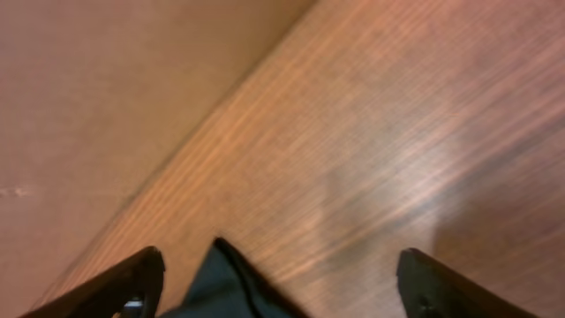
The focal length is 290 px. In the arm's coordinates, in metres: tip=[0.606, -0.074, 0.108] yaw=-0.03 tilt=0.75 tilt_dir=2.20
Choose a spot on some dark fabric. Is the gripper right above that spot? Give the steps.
Dark fabric: pixel (230, 291)
Going straight down, the gripper lands at: (362, 231)
Gap right in the image ≈ -0.111 m
Gap up in the image ≈ -0.055 m
Image right, in the arm's axes = (cos(yaw), sin(yaw)) = (cos(-0.03), sin(-0.03)) = (1.000, -0.030)
Image up, in the arm's axes = (-sin(yaw), cos(yaw)) = (0.030, 1.000)
Move = gap right · image right + gap up · image up = -0.111 · (1.000, -0.030) + (-0.055) · (0.030, 1.000) = (-0.113, -0.052) m
Goal = tip + move = (0.606, -0.074) + (-0.113, -0.052) = (0.493, -0.126) m
Length of the move = √((-0.113)² + (-0.052)²) = 0.124 m
Lined up (within 0.02 m)? 0.124 ≥ 0.02, so no
